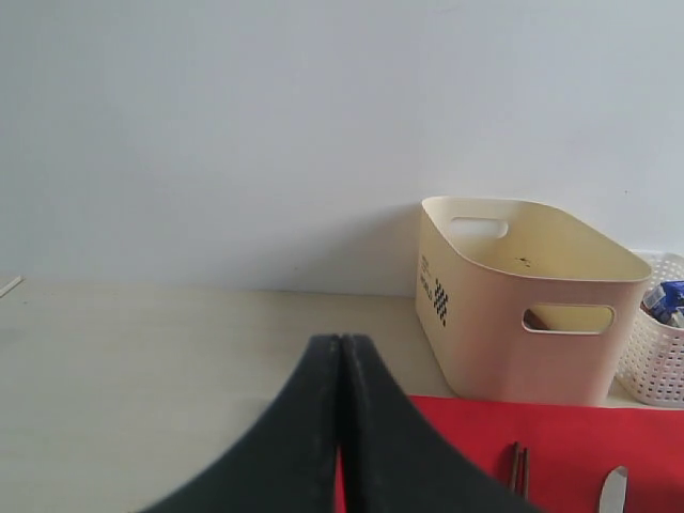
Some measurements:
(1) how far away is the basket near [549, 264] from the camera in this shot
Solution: 62 cm
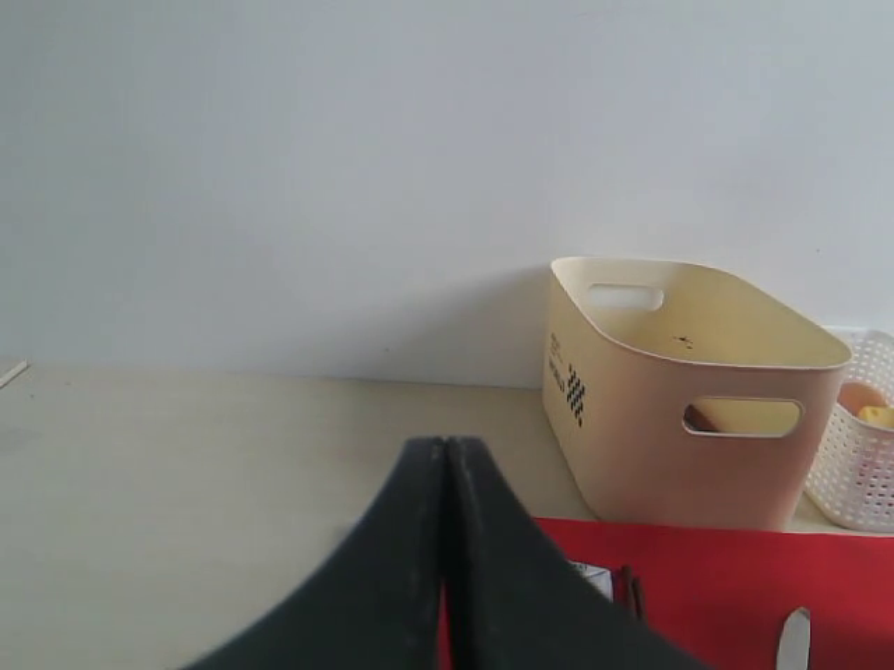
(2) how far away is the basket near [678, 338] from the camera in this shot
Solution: 67 cm
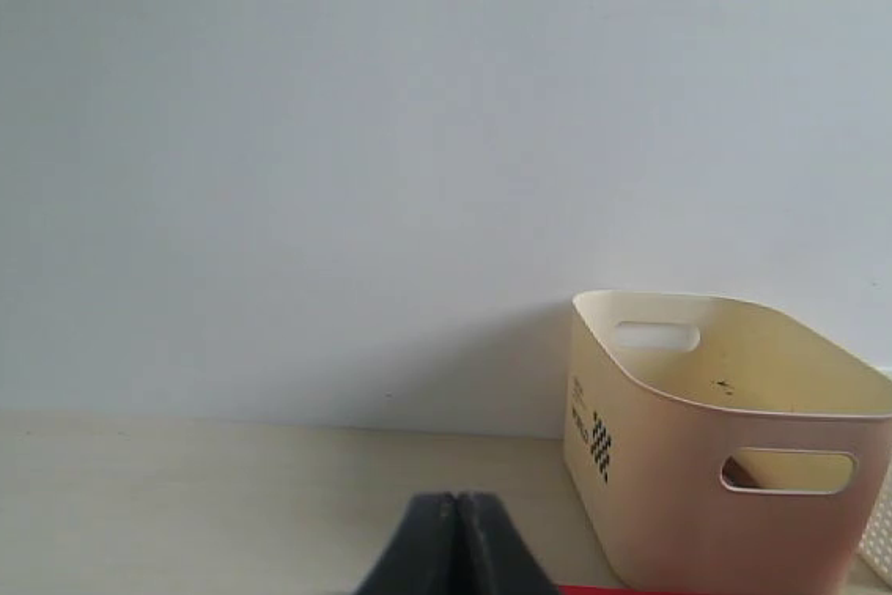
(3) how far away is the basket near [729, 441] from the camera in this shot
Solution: 43 cm
